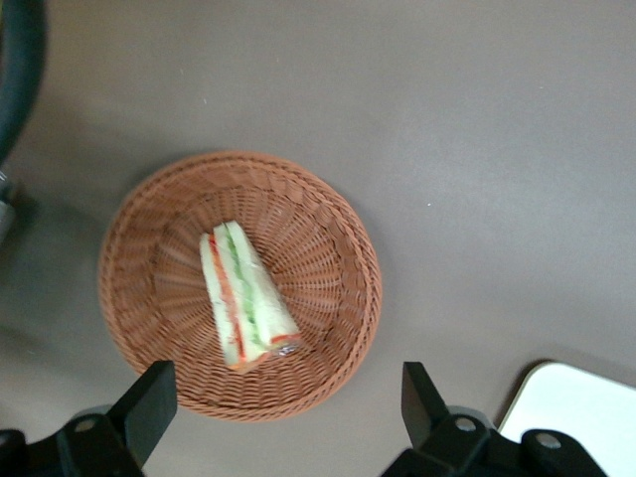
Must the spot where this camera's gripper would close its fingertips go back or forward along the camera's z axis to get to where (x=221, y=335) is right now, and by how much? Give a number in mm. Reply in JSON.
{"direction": "forward", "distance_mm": 179}

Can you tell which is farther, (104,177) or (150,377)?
(104,177)

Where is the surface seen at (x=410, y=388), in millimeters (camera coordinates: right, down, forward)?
(31, 49, 131)

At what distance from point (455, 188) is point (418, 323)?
6.35 inches

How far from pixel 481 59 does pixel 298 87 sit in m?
0.191

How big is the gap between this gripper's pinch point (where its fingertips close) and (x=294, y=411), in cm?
29.2

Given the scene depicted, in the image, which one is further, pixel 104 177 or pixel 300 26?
pixel 104 177

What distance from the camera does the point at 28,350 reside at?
0.476m

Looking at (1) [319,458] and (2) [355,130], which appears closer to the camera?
(2) [355,130]

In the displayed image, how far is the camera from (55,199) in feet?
1.430

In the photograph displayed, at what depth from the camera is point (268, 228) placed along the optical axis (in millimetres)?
419

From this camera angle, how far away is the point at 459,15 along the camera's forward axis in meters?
0.386

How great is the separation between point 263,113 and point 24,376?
44.3 cm

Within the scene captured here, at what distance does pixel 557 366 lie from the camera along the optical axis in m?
0.453

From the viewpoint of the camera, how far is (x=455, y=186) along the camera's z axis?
42.1 cm

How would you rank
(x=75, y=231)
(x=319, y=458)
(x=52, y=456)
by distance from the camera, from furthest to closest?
(x=319, y=458) → (x=75, y=231) → (x=52, y=456)

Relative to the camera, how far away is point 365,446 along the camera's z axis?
49.1 centimetres

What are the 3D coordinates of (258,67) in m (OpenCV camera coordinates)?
(-0.065, -0.185, 0.401)

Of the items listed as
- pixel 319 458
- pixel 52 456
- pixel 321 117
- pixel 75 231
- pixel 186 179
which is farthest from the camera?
pixel 319 458

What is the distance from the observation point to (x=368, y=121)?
0.409 metres

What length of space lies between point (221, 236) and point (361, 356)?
0.192 m

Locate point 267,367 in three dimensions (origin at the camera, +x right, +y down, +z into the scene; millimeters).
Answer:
(-63, 147, 458)

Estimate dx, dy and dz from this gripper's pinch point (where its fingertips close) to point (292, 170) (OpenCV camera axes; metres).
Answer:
(-0.015, -0.122, 0.204)

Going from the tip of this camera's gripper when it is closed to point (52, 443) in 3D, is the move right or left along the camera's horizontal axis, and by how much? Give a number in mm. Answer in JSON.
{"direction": "left", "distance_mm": 59}

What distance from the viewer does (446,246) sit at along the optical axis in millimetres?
434

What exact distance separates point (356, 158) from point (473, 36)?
169mm

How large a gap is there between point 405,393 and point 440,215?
1.040ft
